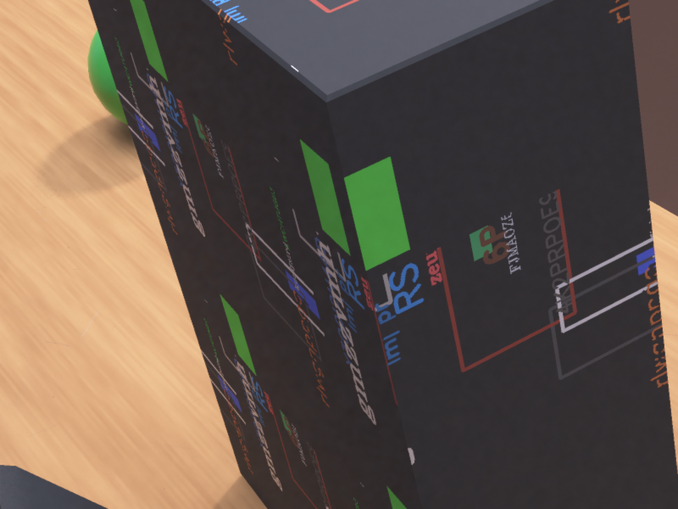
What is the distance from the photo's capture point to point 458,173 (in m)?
0.30

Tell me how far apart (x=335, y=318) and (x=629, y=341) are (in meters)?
0.06

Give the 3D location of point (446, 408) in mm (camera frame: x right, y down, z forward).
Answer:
(22, 31, 328)

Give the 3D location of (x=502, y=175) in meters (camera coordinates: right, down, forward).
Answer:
(0.031, -0.015, 0.306)

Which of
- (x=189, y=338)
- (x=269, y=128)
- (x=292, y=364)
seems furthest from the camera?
(x=189, y=338)

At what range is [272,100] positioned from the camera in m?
0.31

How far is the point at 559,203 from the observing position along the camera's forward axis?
0.32 meters

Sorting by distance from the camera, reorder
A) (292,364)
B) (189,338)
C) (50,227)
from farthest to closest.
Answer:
(50,227), (189,338), (292,364)

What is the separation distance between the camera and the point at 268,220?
349 millimetres

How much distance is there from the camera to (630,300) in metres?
0.34

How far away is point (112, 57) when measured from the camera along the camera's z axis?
0.42 meters

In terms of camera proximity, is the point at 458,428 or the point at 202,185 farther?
the point at 202,185

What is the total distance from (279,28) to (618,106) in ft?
0.22

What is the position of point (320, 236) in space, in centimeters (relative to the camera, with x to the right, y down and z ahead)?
(-0.4, -0.4, 31.8)

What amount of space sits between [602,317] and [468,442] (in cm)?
3.8

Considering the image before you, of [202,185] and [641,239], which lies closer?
[641,239]

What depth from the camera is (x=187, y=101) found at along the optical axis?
0.37 m

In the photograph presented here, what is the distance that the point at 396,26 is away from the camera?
0.969 ft

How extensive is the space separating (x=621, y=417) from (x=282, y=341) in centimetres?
8.3

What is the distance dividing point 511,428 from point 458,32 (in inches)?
3.66

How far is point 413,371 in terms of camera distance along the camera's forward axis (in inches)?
12.54

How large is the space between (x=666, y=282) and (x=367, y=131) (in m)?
0.29
